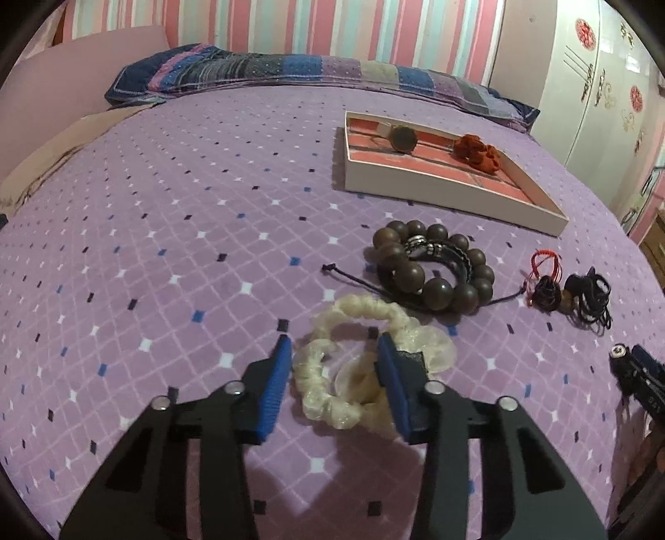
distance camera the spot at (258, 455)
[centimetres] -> 9.3 centimetres
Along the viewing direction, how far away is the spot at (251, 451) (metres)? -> 0.094 metres
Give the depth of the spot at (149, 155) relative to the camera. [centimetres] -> 31.3 centimetres
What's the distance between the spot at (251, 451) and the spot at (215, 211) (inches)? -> 7.6 inches
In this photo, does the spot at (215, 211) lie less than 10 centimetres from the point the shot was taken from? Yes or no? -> no
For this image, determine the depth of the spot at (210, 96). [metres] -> 0.675 metres
